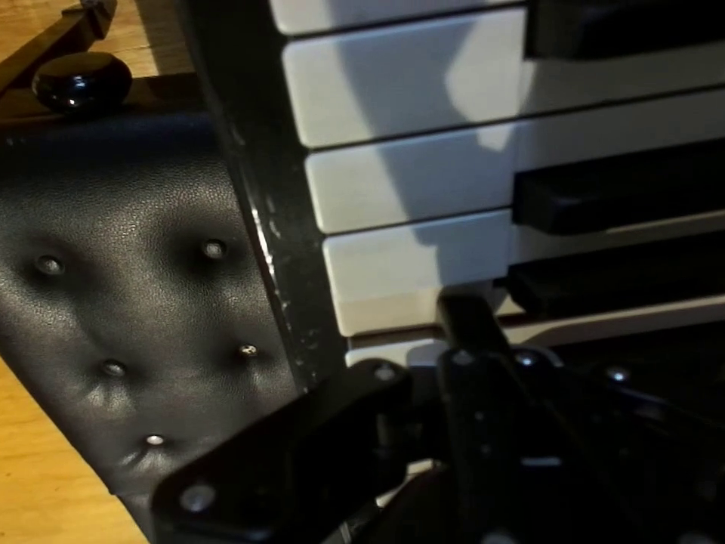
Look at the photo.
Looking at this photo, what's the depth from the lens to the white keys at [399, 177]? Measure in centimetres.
12.9

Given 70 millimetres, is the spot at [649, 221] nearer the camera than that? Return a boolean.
False

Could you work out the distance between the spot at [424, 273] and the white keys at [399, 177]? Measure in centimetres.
3.1

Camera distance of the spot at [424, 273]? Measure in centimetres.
14.9

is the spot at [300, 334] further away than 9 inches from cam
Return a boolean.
False

